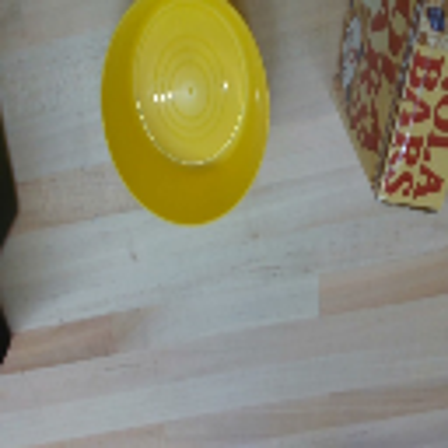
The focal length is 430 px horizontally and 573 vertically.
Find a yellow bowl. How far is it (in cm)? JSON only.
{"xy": [187, 96], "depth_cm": 33.4}
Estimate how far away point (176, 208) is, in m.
0.336
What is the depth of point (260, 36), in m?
0.321
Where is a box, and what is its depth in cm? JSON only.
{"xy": [390, 82], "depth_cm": 23.4}
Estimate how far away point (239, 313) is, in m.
0.407
